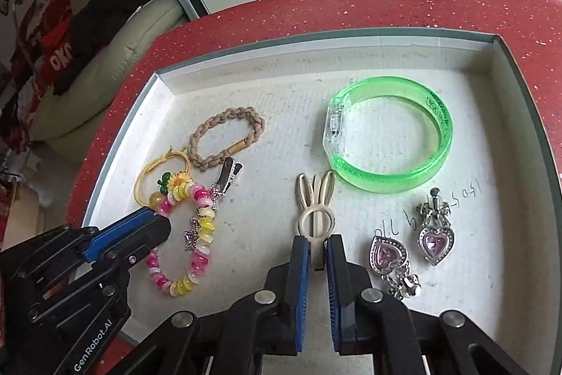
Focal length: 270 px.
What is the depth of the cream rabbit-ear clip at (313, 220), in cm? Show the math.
Physical size ~ 1.9 cm
Endpoints: (298, 220), (335, 220)
Apparent size = 335 - 298 = 37 px
Depth = focal length * physical size / apparent size = 270 * 1.9 / 37 = 13.9 cm
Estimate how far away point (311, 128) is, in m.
0.168
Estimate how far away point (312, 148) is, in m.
0.161
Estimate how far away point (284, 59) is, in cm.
18.6
